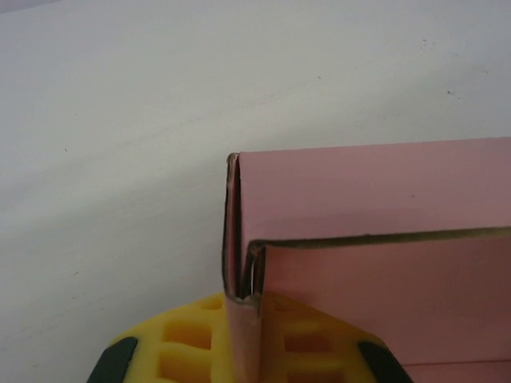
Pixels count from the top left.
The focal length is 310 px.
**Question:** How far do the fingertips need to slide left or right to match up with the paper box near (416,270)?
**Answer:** right: 4.6 cm

